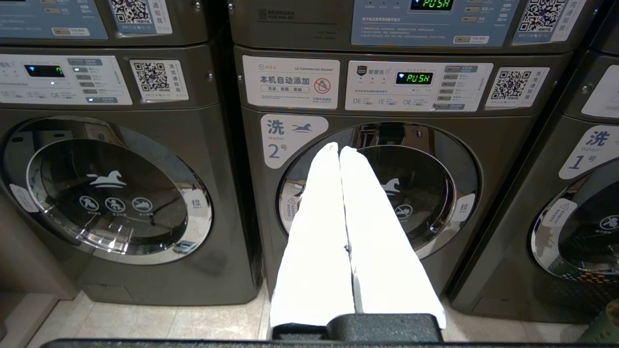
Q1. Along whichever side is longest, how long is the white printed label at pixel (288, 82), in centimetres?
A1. About 18.9 cm.

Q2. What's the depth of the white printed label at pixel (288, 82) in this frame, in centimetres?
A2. About 63.9 cm from the camera.

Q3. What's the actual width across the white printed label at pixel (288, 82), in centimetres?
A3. 9.9 cm, roughly.

